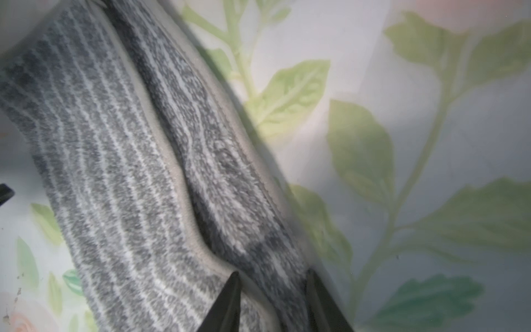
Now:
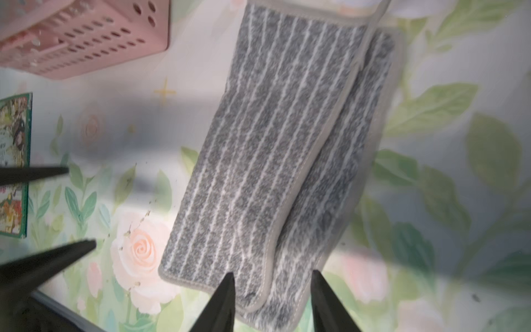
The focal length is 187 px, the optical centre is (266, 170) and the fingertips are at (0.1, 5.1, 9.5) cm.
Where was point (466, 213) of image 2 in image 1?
[345, 240]
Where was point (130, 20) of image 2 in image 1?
out of view
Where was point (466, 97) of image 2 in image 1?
[318, 80]
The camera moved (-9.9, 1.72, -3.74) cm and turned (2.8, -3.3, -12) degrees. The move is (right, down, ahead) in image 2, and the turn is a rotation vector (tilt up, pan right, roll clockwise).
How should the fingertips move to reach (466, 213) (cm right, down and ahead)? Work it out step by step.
Same point in image 1: (345, 240)
Lens distortion: small
Corrected for the turn = (345, 240) rotated by (-2.8, 3.3, 12) degrees = (342, 269)
Parallax in x = 342 - 466 = -124 px
Pixels from centre = 342 - 266 = 76 px
Depth = (focal length × move right - pixels from centre × move ahead) / parallax = (187 × (-9.9) - 76 × (-3.74)) / (-124) = (-1851.3 - (-284.24)) / (-124) = -1567.06 / (-124) = 12.6 cm
Right of the camera ≈ 13.6 cm
Down from the camera ≈ 2.7 cm
Offset = (right, down, depth) - fingertips = (13.6, 2.7, 12.6) - (0.1, 5.1, 9.5) = (13.5, -2.4, 3.1) cm
Between the fingers? no
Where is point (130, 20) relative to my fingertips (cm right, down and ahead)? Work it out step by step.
Same point in image 1: out of view, so can't triangulate
Estimated depth ≈ 17.0 cm
Right of the camera ≈ -12.5 cm
Down from the camera ≈ -12.8 cm
Offset = (right, down, depth) - fingertips = (-12.5, -12.8, 17.0) - (0.1, 5.1, 9.5) = (-12.6, -17.9, 7.5) cm
Between the fingers? no
